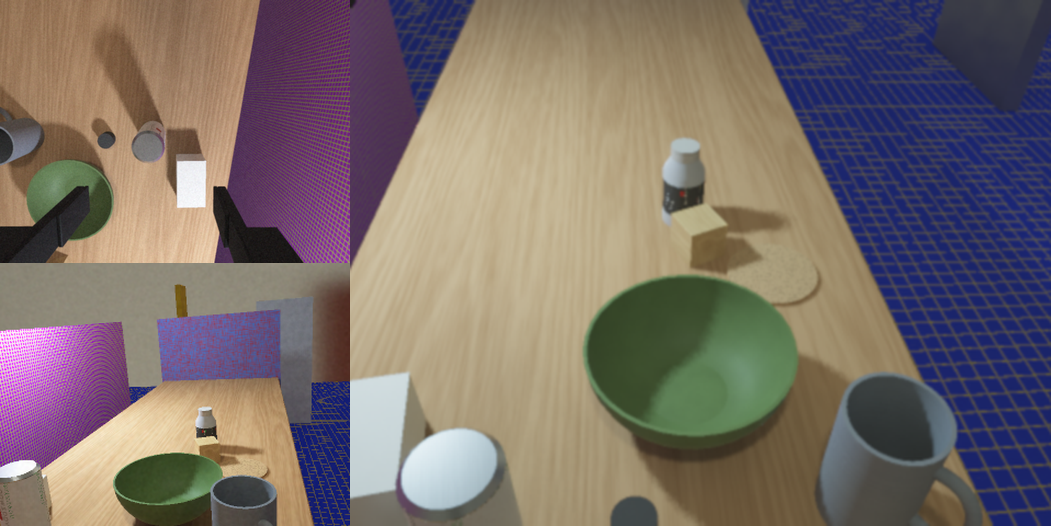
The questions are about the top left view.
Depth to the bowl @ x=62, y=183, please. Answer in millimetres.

It's about 526 millimetres away.

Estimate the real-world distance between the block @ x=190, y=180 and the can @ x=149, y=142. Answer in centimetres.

Straight line: 14.2 centimetres.

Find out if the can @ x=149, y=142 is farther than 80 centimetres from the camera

No

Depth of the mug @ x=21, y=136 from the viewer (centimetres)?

About 43.3 centimetres from the camera.

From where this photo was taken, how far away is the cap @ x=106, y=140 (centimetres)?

Somewhere near 49.2 centimetres.

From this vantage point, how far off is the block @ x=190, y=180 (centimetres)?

48.2 centimetres from the camera.

